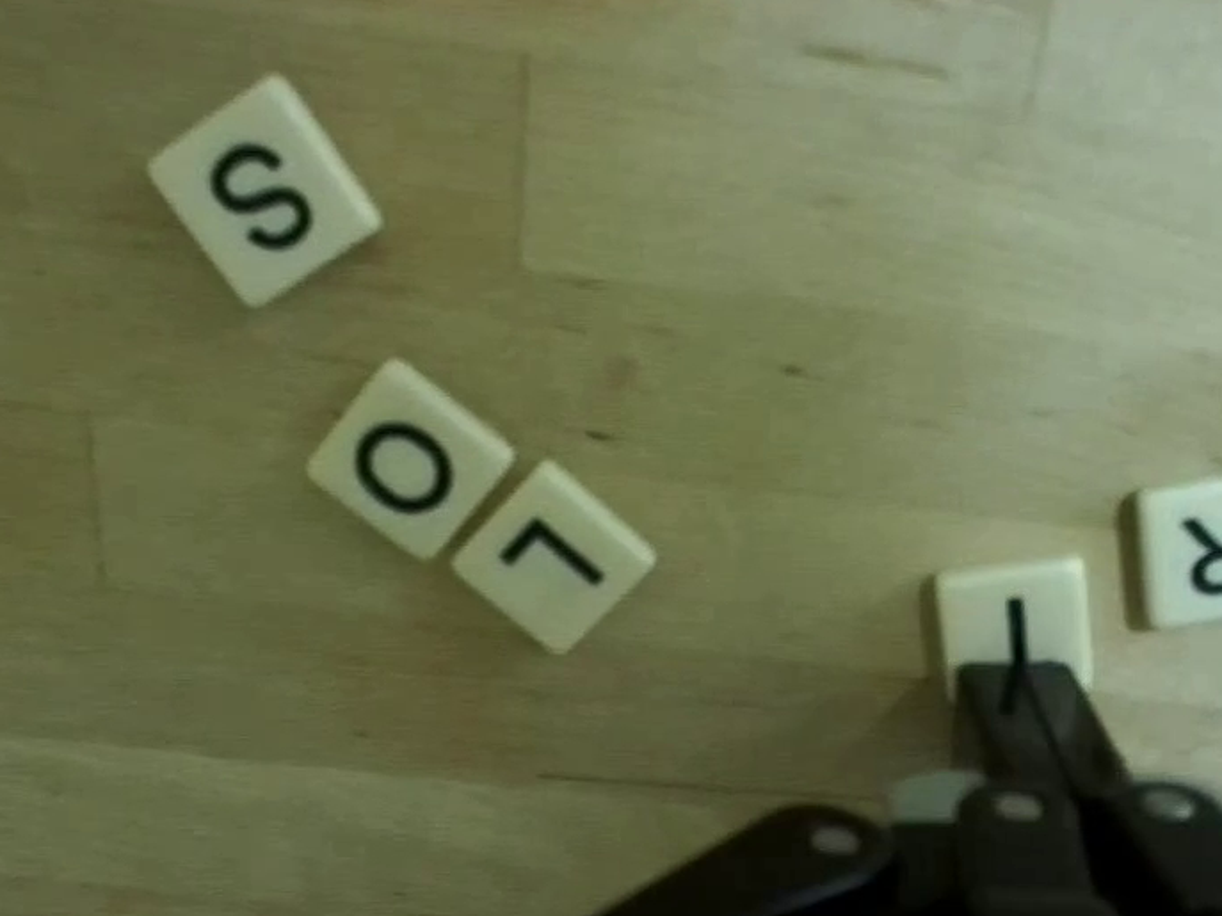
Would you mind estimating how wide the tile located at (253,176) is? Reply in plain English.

It's about 19 millimetres across.

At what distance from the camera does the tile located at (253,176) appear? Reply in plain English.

Its depth is about 144 millimetres.

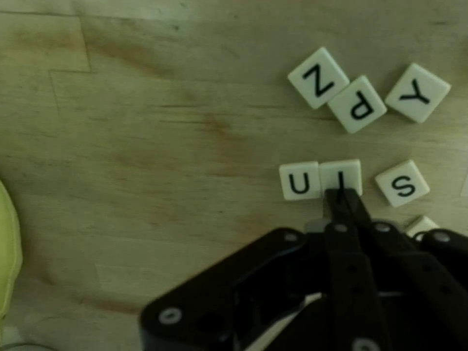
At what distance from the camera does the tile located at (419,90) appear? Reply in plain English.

Its depth is about 143 millimetres.

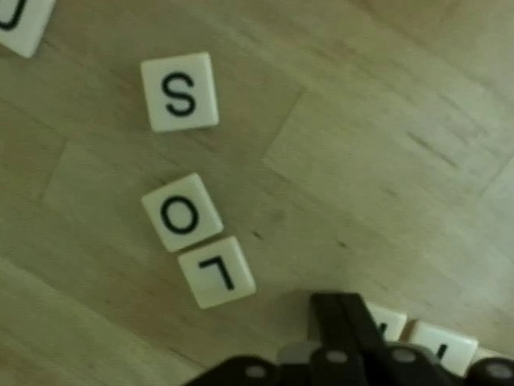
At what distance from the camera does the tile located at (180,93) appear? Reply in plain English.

Its depth is about 154 millimetres.

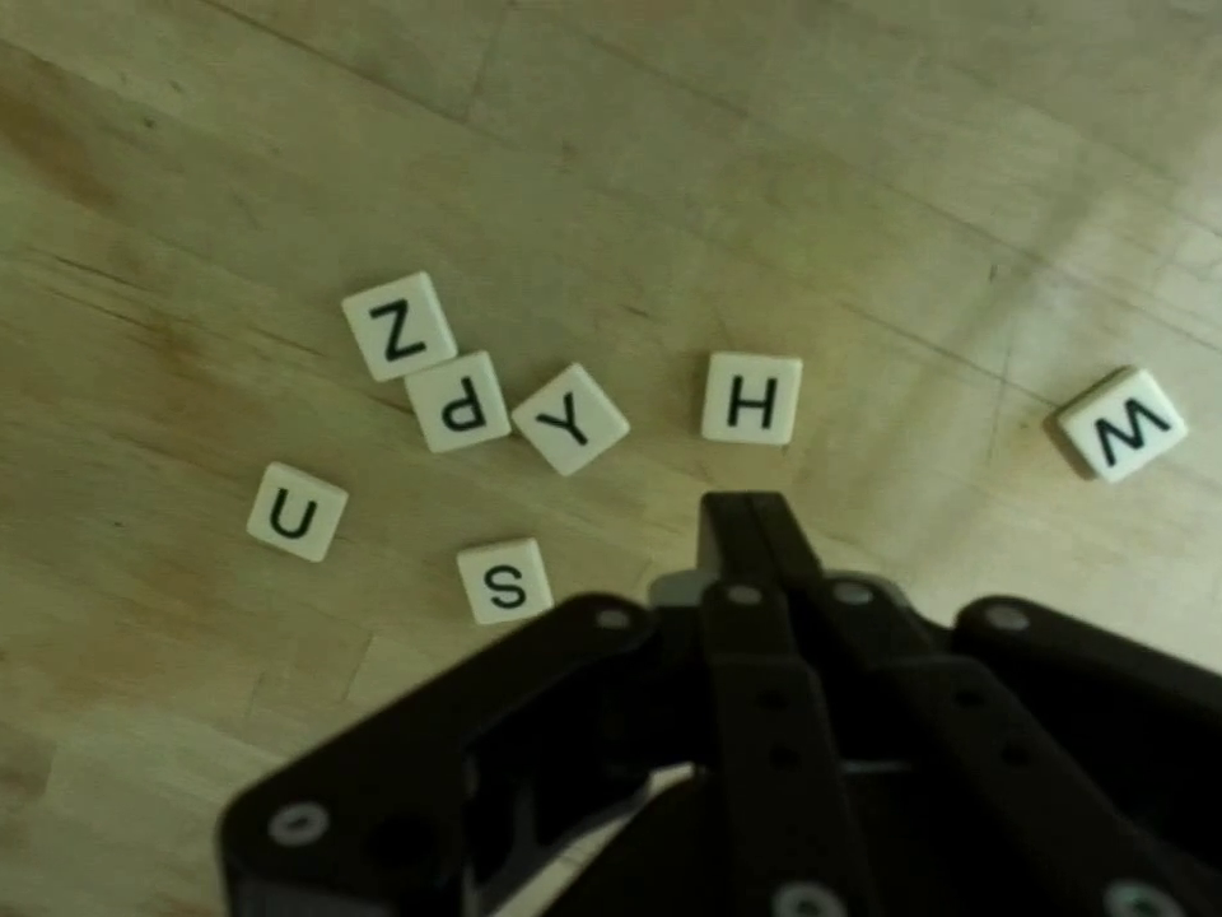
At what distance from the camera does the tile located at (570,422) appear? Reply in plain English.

Its depth is about 197 millimetres.

